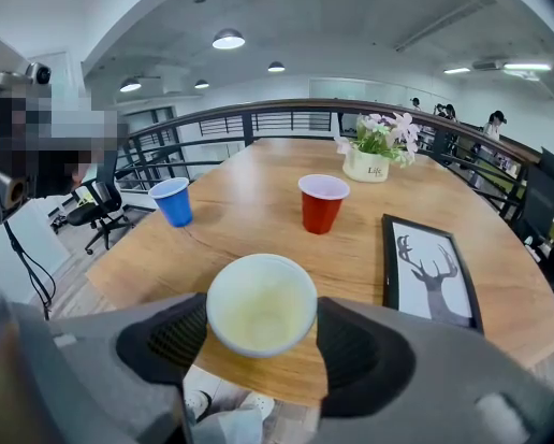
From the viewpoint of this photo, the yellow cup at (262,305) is 9.6 centimeters away.
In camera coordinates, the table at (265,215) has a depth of 30.0 centimeters.
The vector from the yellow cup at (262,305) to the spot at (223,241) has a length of 16.9 centimeters.
